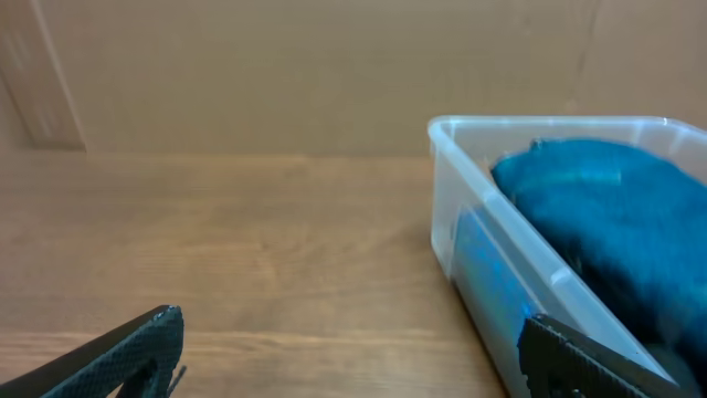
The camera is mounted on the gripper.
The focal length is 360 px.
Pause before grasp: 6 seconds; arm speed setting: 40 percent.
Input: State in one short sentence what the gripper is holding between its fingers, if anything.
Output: The gripper is holding nothing between its fingers.
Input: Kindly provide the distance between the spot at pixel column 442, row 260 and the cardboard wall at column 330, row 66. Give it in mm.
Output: Approximately 351 mm.
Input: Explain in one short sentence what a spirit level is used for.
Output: A spirit level is used to check whether a surface is perfectly horizontal or vertical.
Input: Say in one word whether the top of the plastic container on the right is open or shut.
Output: Open
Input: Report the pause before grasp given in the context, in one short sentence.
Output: The pause before grasp is 6 seconds.
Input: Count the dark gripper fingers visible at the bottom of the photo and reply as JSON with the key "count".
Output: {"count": 2}
